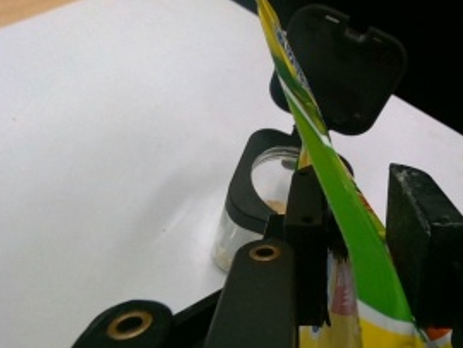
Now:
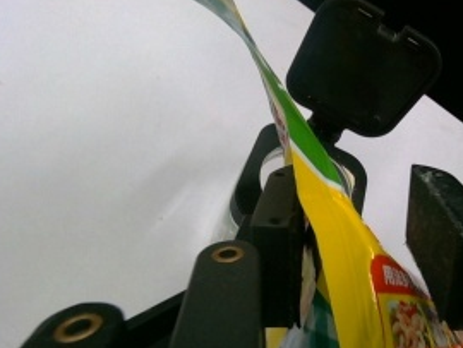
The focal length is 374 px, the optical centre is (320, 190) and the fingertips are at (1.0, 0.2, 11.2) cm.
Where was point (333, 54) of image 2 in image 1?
[308, 59]
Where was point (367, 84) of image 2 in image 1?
[343, 84]
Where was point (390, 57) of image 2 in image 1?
[358, 57]
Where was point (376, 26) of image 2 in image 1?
[343, 30]
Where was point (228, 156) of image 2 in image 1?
[224, 172]
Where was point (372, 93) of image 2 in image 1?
[348, 92]
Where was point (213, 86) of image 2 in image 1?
[206, 109]
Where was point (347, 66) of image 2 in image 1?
[322, 69]
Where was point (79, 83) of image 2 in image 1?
[85, 114]
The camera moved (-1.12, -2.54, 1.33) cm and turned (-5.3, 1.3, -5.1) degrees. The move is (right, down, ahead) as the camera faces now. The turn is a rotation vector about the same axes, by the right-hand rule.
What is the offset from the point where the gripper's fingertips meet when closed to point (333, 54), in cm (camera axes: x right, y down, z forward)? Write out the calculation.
Match in image 1: (308, 59)
Lens distortion: small
Corrected for the turn = (308, 59) rotated by (5.3, -1.3, 5.1) degrees = (313, 18)
Disparity in y = 18 − 54 = -36 px
Pixels from centre = 18 − 190 = -172 px
Depth = (focal length × move down − pixels from centre × move ahead) ÷ disparity = (374 × (-2.54) − (-172) × 1.33) ÷ (-36) = (-949.96 − (-228.76)) ÷ (-36) = -721.2 ÷ (-36) = 20.0 cm
Right of the camera = (x − centre x) × depth ÷ focal length = (333 − 320) × 20.0 ÷ 374 = 0.7 cm
Down from the camera = (y − centre y) × depth ÷ focal length = (54 − 190) × 20.0 ÷ 374 = -7.3 cm
From the fingertips = (right, down, depth) − fingertips = (0.7, -7.3, 20.0) − (1.0, 0.2, 11.2) = (-0.3, -7.5, 8.8) cm
Between the fingers? no
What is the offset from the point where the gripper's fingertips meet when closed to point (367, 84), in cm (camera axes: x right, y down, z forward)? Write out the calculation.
Match in image 1: (343, 84)
Lens distortion: small
Corrected for the turn = (343, 84) rotated by (5.3, -1.3, 5.1) degrees = (346, 48)
Disparity in y = 48 − 84 = -36 px
Pixels from centre = 48 − 190 = -142 px
Depth = (focal length × move down − pixels from centre × move ahead) ÷ disparity = (374 × (-2.54) − (-142) × 1.33) ÷ (-36) = (-949.96 − (-188.86)) ÷ (-36) = -761.1 ÷ (-36) = 21.1 cm
Right of the camera = (x − centre x) × depth ÷ focal length = (367 − 320) × 21.1 ÷ 374 = 2.7 cm
Down from the camera = (y − centre y) × depth ÷ focal length = (84 − 190) × 21.1 ÷ 374 = -6.0 cm
From the fingertips = (right, down, depth) − fingertips = (2.7, -6.0, 21.1) − (1.0, 0.2, 11.2) = (1.7, -6.2, 9.9) cm
Between the fingers? no
